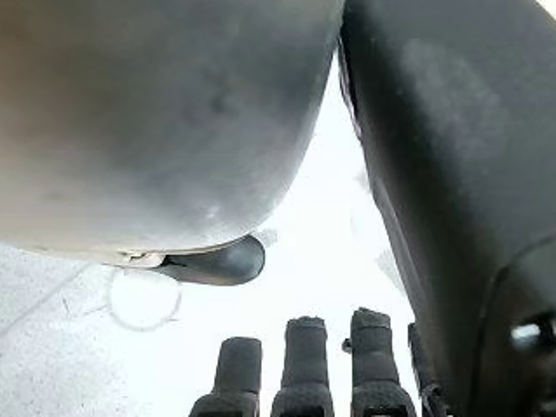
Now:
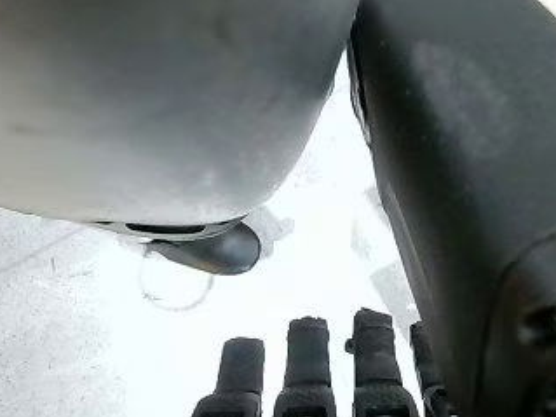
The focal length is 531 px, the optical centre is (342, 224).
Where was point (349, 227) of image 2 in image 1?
[347, 216]
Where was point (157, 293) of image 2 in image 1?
[171, 315]
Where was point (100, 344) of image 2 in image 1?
[127, 374]
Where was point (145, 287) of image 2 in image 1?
[159, 310]
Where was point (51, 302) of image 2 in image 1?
[71, 342]
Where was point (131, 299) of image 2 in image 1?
[149, 324]
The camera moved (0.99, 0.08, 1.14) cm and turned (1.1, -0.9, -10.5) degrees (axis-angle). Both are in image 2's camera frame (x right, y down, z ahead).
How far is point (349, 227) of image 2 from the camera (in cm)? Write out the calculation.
Same point in image 1: (347, 216)
Lens distortion: small
With the camera's turn undone = (347, 216) rotated by (-1.1, 0.9, 10.5) degrees = (356, 228)
Shift in x = 356 − 349 = 7 px, too small to triangulate
Depth by eye ≈ 73.7 cm
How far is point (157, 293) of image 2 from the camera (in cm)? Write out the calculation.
Same point in image 1: (171, 315)
Lens distortion: small
With the camera's turn undone = (171, 315) rotated by (-1.1, 0.9, 10.5) degrees = (165, 293)
Shift in x = 165 − 157 = 8 px, too small to triangulate
Depth by eye ≈ 69.2 cm
